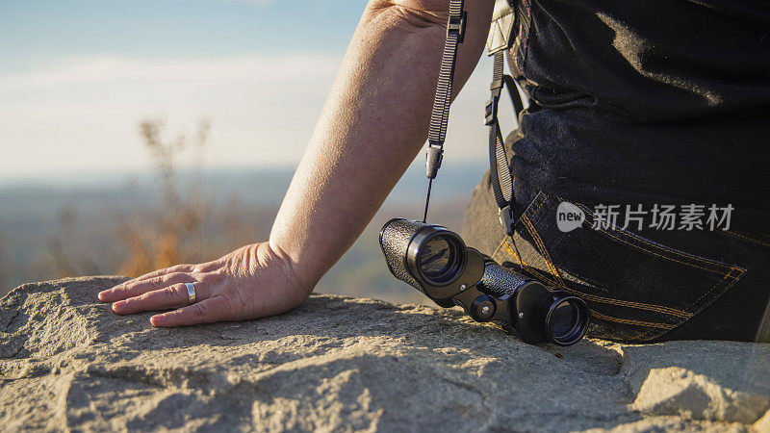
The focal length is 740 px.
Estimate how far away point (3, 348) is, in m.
0.614
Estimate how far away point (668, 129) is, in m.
0.559
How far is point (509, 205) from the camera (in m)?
0.622
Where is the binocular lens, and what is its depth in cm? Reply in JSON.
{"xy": [439, 259], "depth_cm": 54.9}
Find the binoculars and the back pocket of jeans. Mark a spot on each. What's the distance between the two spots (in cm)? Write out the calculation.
Binoculars: at (479, 284), depth ≈ 59.1 cm
Back pocket of jeans: at (616, 271), depth ≈ 58.5 cm
Offset in the image plane ≈ 10.7 cm
Depth offset = 59.1 − 58.5 = 0.6 cm
Total distance = √(offset in the image plane² + depth offset²) = √(10.7² + 0.6²) = 10.7 cm
